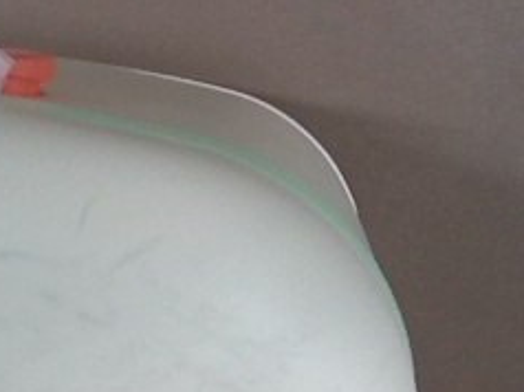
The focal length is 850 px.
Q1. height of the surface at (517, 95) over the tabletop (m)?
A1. around 0.000 m

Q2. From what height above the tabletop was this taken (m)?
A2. around 0.308 m

